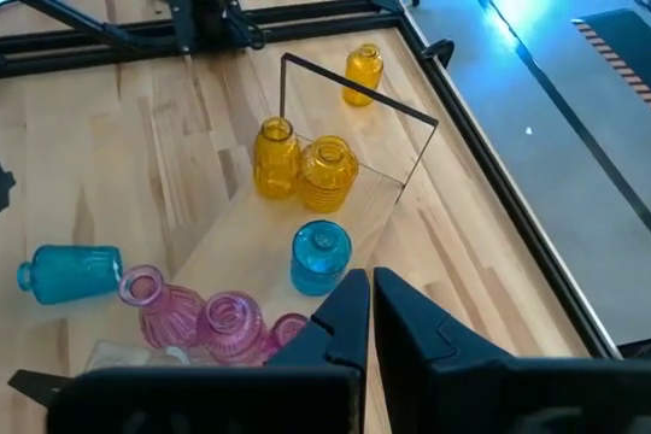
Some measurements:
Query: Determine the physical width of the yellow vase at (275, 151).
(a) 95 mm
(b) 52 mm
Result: b
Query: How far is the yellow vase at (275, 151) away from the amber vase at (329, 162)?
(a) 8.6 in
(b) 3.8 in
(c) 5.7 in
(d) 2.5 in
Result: d
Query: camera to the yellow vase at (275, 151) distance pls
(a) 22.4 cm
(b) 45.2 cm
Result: b
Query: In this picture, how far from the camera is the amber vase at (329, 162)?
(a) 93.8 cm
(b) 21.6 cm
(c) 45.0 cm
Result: c
